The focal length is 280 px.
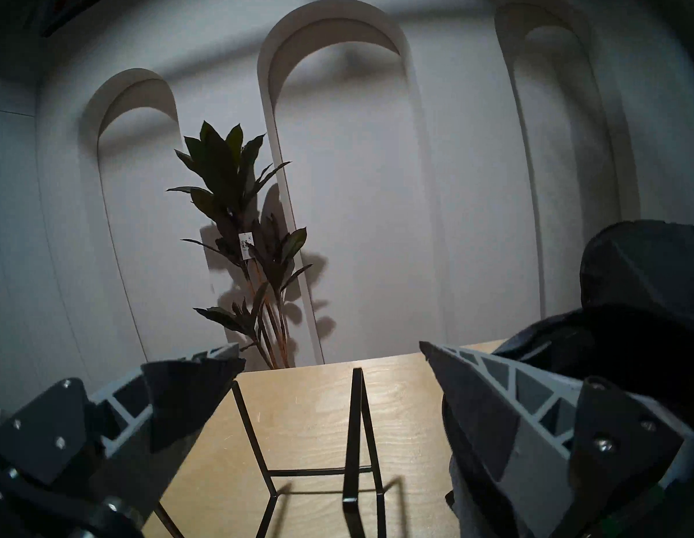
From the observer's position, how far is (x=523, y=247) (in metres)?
1.431

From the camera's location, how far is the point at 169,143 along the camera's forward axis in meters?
1.570

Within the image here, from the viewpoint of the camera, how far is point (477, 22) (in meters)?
1.237

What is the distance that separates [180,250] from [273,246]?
718 mm

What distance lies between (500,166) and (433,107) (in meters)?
0.456

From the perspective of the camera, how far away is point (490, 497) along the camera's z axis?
0.395 ft

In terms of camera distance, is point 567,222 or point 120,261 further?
point 120,261

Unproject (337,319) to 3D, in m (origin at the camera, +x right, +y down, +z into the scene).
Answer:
(-0.055, 0.314, 1.734)

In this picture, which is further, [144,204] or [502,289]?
[144,204]

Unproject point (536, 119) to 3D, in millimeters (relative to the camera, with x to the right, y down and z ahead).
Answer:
(1115, -877, 1481)

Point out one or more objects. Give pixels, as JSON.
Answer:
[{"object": "black wire-frame stand", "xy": [313, 472]}]

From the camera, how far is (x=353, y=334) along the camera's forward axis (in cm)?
174.4

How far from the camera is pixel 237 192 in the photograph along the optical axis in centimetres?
125.1

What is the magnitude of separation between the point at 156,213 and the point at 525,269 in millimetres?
2198

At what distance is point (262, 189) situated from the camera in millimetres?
1427

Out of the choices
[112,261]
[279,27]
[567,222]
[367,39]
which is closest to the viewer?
[279,27]

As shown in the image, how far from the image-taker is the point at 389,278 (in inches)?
65.92

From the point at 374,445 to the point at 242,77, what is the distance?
5.554 ft
